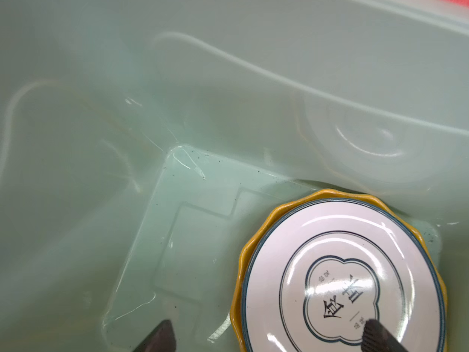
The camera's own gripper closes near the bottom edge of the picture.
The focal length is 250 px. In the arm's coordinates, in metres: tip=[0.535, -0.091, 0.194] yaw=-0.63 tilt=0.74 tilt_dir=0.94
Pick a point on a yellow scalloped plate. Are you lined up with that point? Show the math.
Yellow scalloped plate: pixel (241, 278)
Spot straight below the gripper: (267, 291)
Error right in the image ≈ -0.024 m
Error up in the image ≈ 0.011 m
Image right, in the arm's axes = (cos(yaw), sin(yaw)) = (cos(-0.63), sin(-0.63)) = (0.808, -0.589)
Image up, in the arm's axes = (-sin(yaw), cos(yaw)) = (0.589, 0.808)
Move = error right · image right + error up · image up = -0.024 · (0.808, -0.589) + 0.011 · (0.589, 0.808) = (-0.013, 0.023) m
New position = tip + move = (0.535, -0.091) + (-0.013, 0.023) = (0.522, -0.068) m
Length of the move = √((-0.013)² + 0.023²) = 0.026 m
Lined up (within 0.02 m)? 0.026 ≥ 0.02, so no
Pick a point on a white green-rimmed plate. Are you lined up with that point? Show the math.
White green-rimmed plate: pixel (342, 298)
Spot straight below the gripper: (267, 291)
Error right in the image ≈ 0.070 m
Error up in the image ≈ -0.006 m
Image right, in the arm's axes = (cos(yaw), sin(yaw)) = (cos(-0.63), sin(-0.63)) = (0.808, -0.589)
Image up, in the arm's axes = (-sin(yaw), cos(yaw)) = (0.589, 0.808)
Move = error right · image right + error up · image up = 0.070 · (0.808, -0.589) + (-0.006) · (0.589, 0.808) = (0.053, -0.046) m
New position = tip + move = (0.535, -0.091) + (0.053, -0.046) = (0.588, -0.137) m
Length of the move = √(0.053² + (-0.046)²) = 0.070 m
Lined up (within 0.02 m)? 0.070 ≥ 0.02, so no
